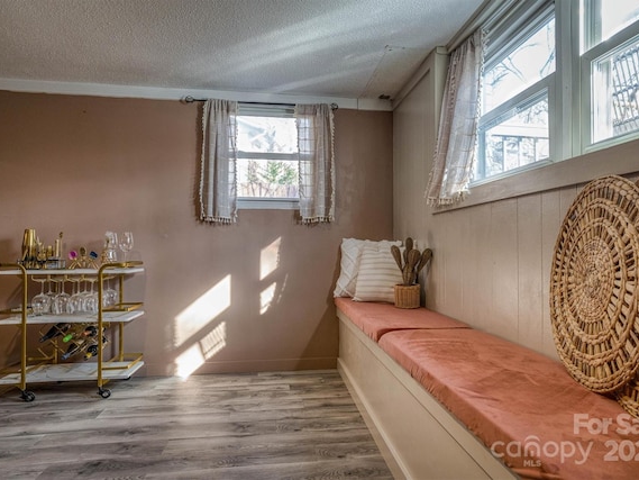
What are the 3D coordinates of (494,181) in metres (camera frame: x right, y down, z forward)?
(0.85, -0.28, 1.81)

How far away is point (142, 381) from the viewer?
2948mm

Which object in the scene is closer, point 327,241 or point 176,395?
point 176,395

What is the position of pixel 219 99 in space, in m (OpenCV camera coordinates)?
(-0.82, -1.16, 3.16)

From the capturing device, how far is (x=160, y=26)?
2260 millimetres

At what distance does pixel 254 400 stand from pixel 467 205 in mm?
1854

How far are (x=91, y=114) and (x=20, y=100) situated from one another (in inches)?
20.2

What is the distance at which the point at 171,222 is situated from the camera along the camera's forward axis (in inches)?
124

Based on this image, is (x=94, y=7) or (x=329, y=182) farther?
(x=329, y=182)

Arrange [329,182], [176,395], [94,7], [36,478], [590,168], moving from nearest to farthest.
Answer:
[590,168] < [36,478] < [94,7] < [176,395] < [329,182]

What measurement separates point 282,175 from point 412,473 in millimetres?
2413

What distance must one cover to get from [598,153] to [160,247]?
9.62ft

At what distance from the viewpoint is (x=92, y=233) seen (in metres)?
3.06

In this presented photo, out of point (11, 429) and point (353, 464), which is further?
point (11, 429)

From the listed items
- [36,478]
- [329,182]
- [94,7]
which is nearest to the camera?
[36,478]

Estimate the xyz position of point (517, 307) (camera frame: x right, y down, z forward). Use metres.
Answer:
(0.88, 0.30, 1.66)

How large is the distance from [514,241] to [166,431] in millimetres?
2092

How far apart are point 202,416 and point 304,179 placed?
6.28ft

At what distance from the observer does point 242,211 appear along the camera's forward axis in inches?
126

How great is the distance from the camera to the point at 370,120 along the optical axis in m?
3.37

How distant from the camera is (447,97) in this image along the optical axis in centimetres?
229

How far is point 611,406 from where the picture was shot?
99 centimetres

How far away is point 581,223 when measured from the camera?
122 centimetres
